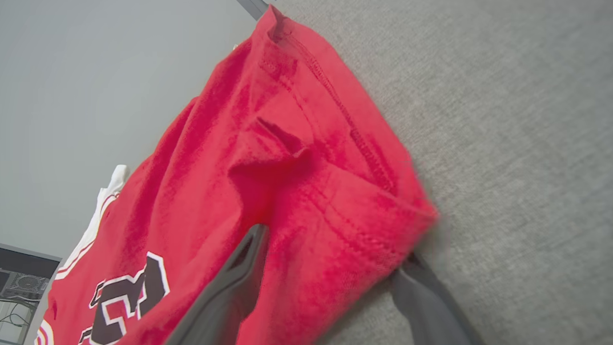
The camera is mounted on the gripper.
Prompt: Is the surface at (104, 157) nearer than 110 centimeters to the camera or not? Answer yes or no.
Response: Yes

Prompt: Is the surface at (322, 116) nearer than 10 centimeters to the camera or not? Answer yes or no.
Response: No

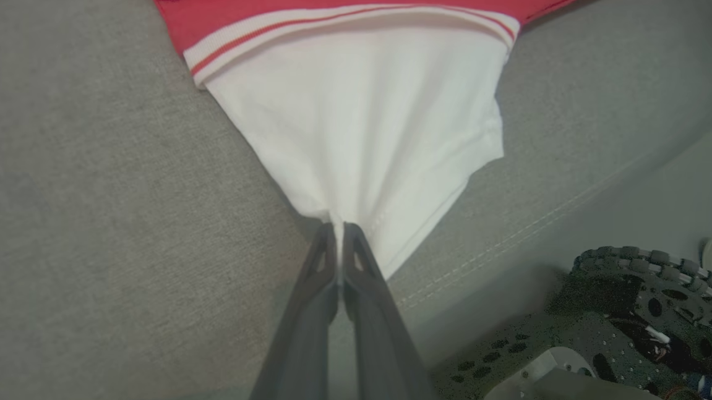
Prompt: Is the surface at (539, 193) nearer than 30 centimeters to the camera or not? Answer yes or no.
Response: Yes

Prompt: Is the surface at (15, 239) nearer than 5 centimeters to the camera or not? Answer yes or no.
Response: No

